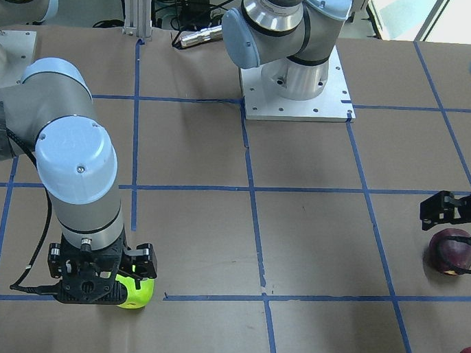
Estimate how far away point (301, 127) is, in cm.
107.4
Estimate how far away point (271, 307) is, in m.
0.86
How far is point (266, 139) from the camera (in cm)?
104.7
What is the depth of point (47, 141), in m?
0.46
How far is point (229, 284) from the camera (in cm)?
87.4
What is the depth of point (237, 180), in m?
0.99
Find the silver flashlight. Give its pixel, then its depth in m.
(211, 33), 1.153 m
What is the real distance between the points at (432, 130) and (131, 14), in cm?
74.9
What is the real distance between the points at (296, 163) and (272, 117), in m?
0.13
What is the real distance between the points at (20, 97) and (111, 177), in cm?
13.9
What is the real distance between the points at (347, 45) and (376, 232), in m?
0.55
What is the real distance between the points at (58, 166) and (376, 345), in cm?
65.6
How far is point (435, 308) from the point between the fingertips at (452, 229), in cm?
18.4
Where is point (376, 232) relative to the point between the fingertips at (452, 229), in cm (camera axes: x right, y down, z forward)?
-4.0, 0.6, 18.8
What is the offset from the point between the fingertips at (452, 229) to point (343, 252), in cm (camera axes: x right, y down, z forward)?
-11.6, 4.4, 15.9
